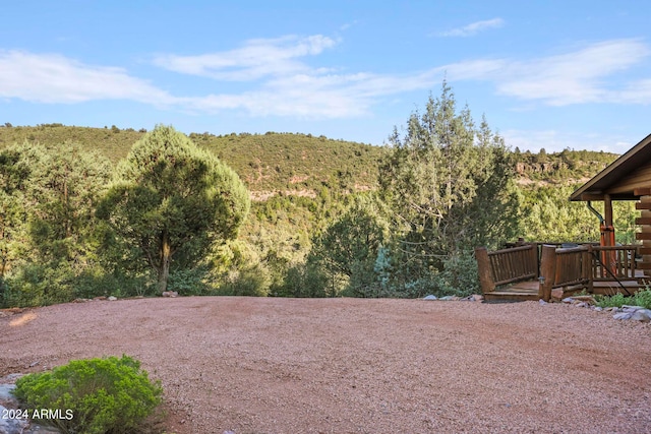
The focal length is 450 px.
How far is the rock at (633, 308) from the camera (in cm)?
713.9
